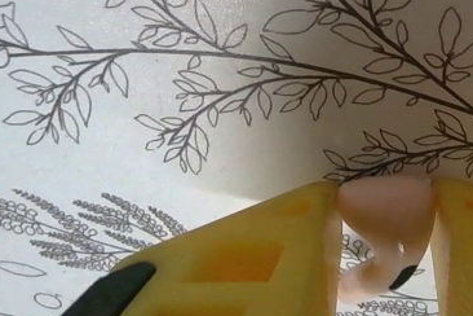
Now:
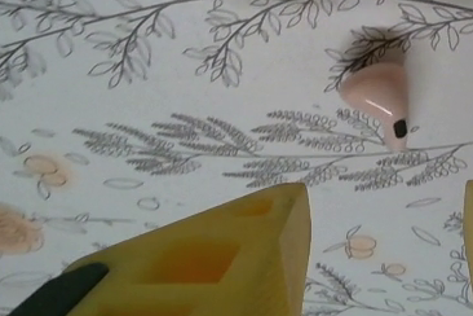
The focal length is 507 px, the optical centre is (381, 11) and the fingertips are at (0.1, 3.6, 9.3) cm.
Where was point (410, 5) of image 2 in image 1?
[450, 114]
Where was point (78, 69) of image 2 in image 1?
out of view
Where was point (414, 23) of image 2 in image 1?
[450, 139]
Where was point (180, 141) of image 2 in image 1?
[106, 230]
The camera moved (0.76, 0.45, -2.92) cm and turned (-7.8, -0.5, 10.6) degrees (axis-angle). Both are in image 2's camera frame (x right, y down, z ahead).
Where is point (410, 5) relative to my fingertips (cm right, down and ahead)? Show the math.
Same point in image 1: (450, 114)
Lens distortion: small
Without the rotation = (450, 114) rotated by (7.8, 0.5, -10.6) degrees = (465, 30)
Parallax in x = 465 - 410 = 55 px
Pixels from centre = 465 - 381 = 84 px
Depth = (focal length * move right - pixels from centre * move ahead) / parallax = (507 * 0.76 - 84 * (-2.92)) / 55 = (385.32 - (-245.28)) / 55 = 630.6 / 55 = 11.5 cm
Right of the camera = (x - centre x) * depth / focal length = (410 - 381) * 11.5 / 507 = 0.7 cm
Down from the camera = (y - centre y) * depth / focal length = (5 - 11) * 11.5 / 507 = -0.1 cm
Offset = (right, down, depth) - fingertips = (0.7, -0.1, 11.5) - (0.1, 3.6, 9.3) = (0.6, -3.7, 2.2) cm
Between the fingers? no
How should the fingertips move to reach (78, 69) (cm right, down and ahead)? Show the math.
Same point in image 1: out of view, so can't triangulate
Estimated depth ~ 12.5 cm
Right of the camera = (x - centre x) * depth / focal length = (78 - 381) * 12.5 / 507 = -7.5 cm
Down from the camera = (y - centre y) * depth / focal length = (69 - 11) * 12.5 / 507 = 1.4 cm
Offset = (right, down, depth) - fingertips = (-7.5, 1.4, 12.5) - (0.1, 3.6, 9.3) = (-7.6, -2.2, 3.2) cm
Between the fingers? no
